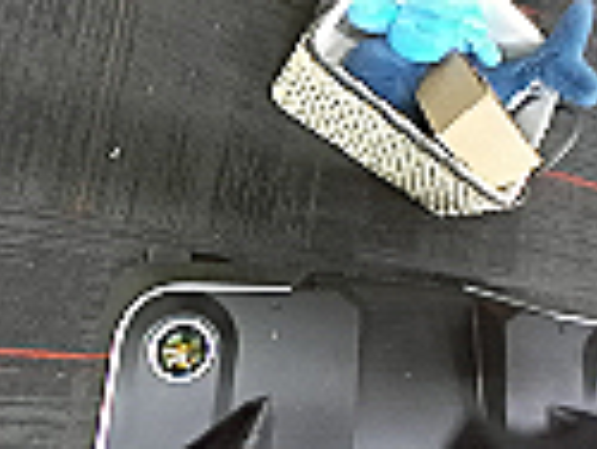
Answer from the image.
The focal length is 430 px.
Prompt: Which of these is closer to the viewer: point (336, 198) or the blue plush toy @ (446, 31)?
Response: blue plush toy @ (446, 31)

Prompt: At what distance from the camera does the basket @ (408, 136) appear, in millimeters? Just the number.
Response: 586

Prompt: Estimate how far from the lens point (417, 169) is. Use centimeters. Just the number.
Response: 65.1

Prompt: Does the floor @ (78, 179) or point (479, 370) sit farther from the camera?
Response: floor @ (78, 179)

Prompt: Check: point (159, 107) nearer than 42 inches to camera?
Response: yep

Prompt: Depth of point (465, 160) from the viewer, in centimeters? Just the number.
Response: 59.3

